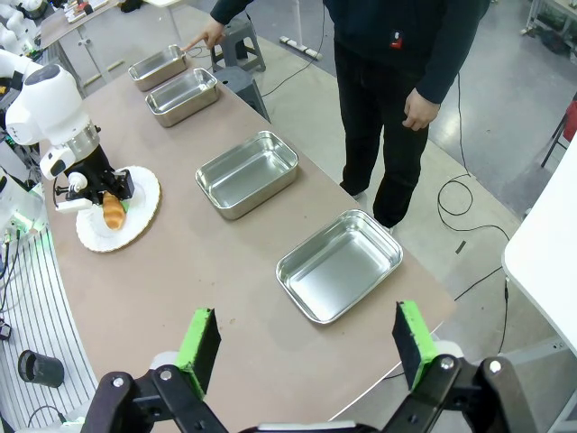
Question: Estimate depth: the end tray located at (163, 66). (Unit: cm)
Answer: 86.3 centimetres.

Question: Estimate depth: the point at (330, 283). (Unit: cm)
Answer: 53.9 centimetres.

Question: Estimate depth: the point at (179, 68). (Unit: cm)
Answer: 90.5 centimetres.

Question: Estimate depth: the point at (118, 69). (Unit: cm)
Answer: 277.0 centimetres.

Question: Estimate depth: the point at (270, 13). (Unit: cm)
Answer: 299.8 centimetres.

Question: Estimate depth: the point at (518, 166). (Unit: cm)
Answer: 167.5 centimetres.

